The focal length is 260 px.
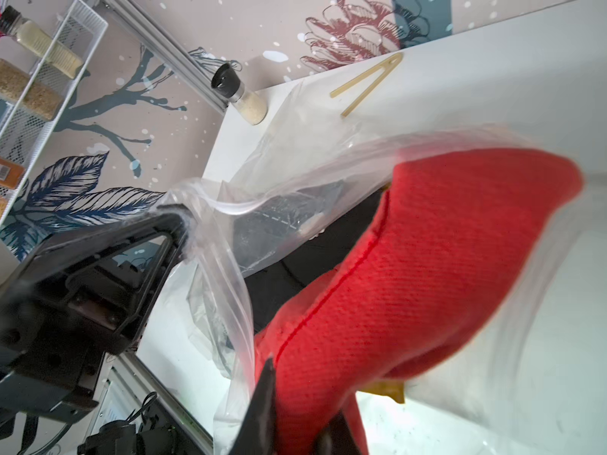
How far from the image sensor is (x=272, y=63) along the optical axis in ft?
2.092

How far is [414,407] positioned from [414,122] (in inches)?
14.72

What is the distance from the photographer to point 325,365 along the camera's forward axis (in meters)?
0.068

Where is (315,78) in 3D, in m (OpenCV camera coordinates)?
(0.026, -0.317, 0.581)

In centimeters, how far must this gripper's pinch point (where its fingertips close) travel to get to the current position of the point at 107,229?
12.7

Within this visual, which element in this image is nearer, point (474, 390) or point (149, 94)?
point (474, 390)

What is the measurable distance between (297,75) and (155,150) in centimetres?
42.9

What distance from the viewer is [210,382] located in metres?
0.468

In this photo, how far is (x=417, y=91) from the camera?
17.09 inches

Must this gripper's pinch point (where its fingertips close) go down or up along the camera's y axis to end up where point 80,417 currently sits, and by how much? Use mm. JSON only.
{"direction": "down", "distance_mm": 43}

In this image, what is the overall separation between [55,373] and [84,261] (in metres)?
0.051

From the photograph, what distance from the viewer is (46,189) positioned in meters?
0.514

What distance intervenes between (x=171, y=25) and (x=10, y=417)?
2.504 feet

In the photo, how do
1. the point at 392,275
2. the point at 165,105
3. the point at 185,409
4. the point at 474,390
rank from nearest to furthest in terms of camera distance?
1. the point at 392,275
2. the point at 474,390
3. the point at 185,409
4. the point at 165,105

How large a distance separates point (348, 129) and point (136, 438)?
615 mm

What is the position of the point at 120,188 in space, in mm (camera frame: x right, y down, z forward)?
(-469, -93, 625)

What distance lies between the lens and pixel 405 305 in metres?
0.072

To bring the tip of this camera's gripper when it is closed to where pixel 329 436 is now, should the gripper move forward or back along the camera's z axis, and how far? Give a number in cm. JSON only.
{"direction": "back", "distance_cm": 3.3}

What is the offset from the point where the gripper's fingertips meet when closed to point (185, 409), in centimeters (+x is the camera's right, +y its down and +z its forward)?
(-23.0, 28.5, 40.0)

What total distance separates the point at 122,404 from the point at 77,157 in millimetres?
546

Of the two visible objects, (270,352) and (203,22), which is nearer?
(270,352)

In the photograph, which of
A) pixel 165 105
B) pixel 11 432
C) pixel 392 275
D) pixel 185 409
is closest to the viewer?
pixel 392 275

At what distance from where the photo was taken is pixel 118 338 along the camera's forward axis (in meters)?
0.144

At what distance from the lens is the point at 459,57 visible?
0.414m

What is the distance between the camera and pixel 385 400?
1.054ft

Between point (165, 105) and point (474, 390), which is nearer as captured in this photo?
point (474, 390)

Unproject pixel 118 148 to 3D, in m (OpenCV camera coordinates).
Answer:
(-0.465, -0.184, 0.611)
